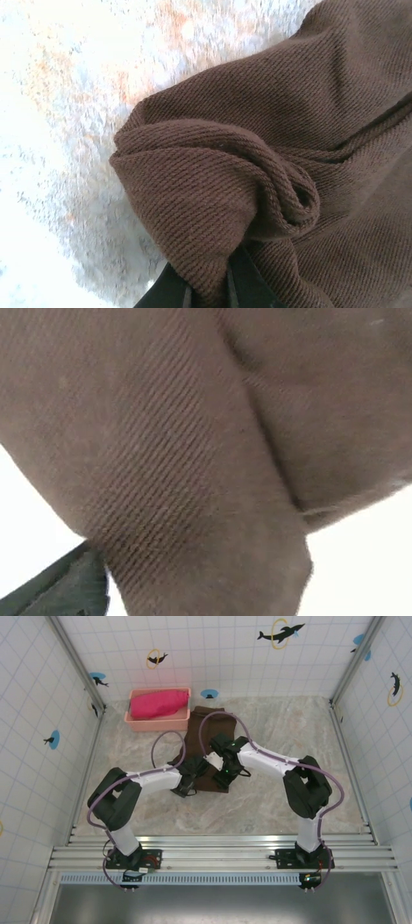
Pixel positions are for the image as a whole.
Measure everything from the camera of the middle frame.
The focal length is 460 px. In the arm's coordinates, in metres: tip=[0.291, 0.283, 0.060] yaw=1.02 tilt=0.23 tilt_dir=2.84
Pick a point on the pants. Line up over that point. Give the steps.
Pants: pixel (214, 603)
Going straight down, the gripper lands at: (280, 487)
Offset right in the picture ≈ -0.012 m
Offset up in the picture ≈ -0.009 m
Picture right, in the arm's axes = (cos(yaw), sin(yaw)) = (cos(1.02), sin(1.02)) = (0.523, 0.852)
Picture up, in the arm's axes = (-sin(yaw), cos(yaw)) = (-0.852, 0.523)
Move = offset right · picture right + offset up · picture up = -0.012 · (0.523, 0.852) + (-0.009) · (-0.852, 0.523) = (0.001, -0.015) m
Target = tip + move = (0.291, 0.283) + (0.001, -0.015) = (0.292, 0.268) m
Length of the move = √(0.001² + (-0.015)²) = 0.015 m
Already lined up (within 0.02 m)? 0.015 < 0.02, so yes
